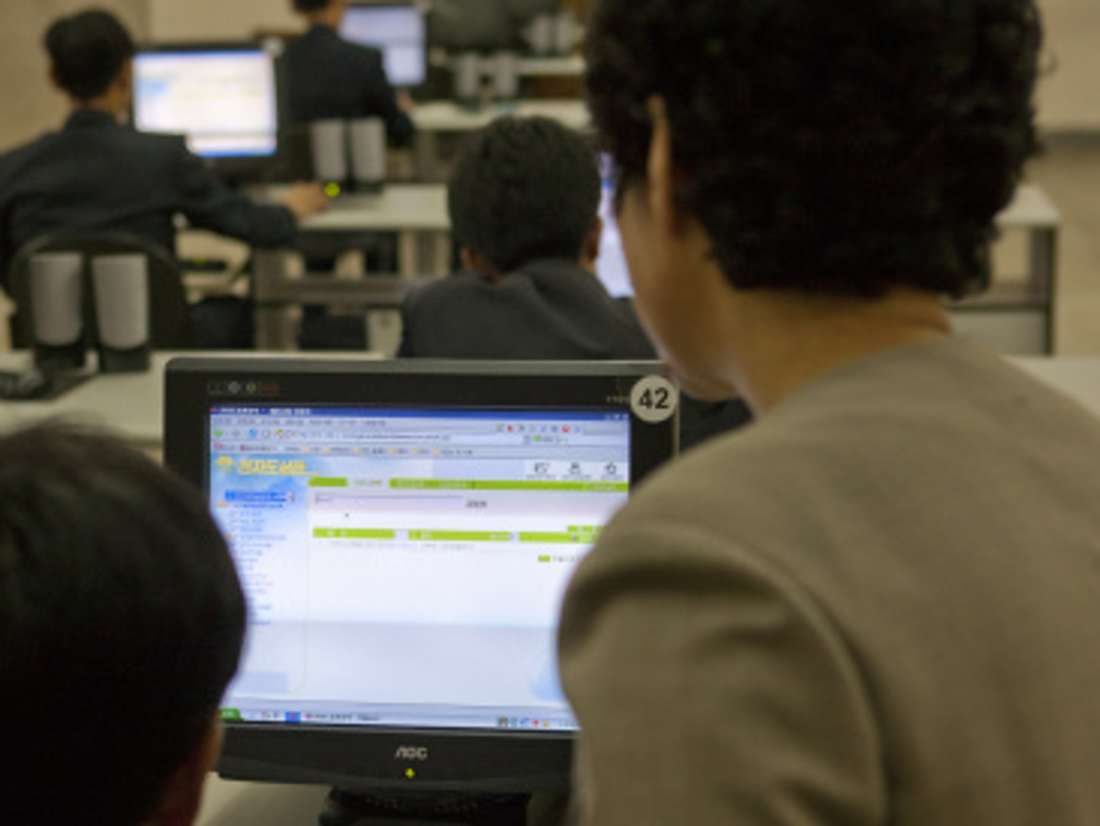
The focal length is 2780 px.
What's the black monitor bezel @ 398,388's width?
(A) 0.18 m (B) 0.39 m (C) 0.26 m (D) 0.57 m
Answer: B
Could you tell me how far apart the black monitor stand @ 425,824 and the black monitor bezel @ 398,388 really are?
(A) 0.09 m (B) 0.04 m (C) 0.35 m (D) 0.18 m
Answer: C
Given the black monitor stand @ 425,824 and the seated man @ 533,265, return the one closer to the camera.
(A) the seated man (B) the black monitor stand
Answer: B
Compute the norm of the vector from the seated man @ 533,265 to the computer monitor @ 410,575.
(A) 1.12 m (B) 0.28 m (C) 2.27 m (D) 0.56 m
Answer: A
